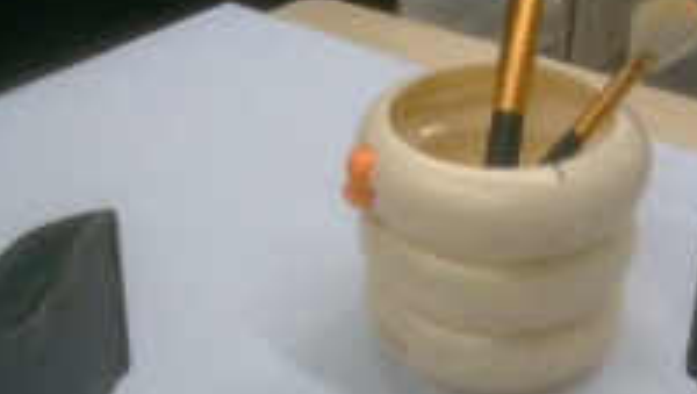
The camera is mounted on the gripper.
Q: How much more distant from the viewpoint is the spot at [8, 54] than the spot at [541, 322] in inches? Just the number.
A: 31.1
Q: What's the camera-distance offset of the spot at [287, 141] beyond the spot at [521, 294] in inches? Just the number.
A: 8.1
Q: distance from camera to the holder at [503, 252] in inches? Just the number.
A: 9.5
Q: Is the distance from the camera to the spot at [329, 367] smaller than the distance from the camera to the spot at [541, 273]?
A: No
